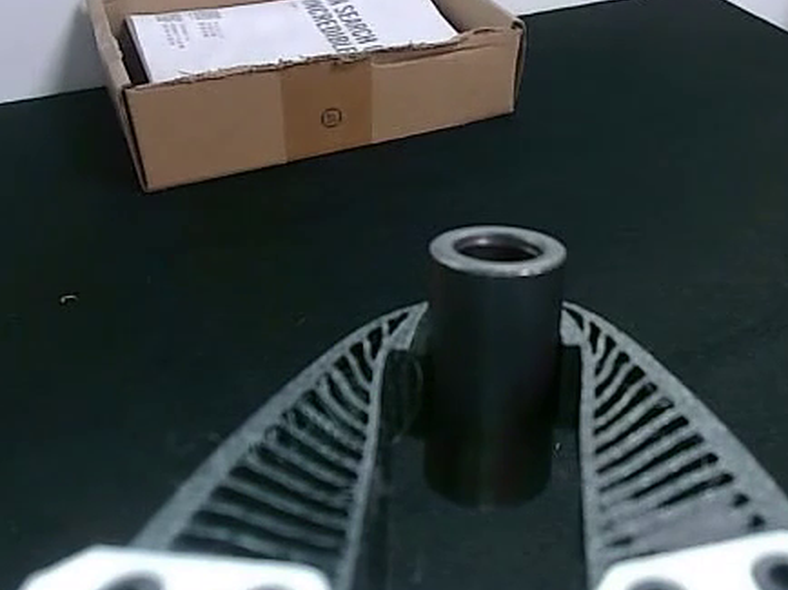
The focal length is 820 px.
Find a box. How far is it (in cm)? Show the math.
Position in the image: (215, 124)
Endpoints: (110, 93), (503, 10)
Span in pixels = √((503 − 110)² + (93 − 10)²) = 402 px
True span ≈ 19.4 cm
Distance from the camera = focal length × true span ÷ span in pixels = 820 × 19.4 ÷ 402 = 39.6 cm
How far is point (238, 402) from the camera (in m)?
0.28
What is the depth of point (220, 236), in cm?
34.8
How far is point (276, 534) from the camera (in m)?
0.08
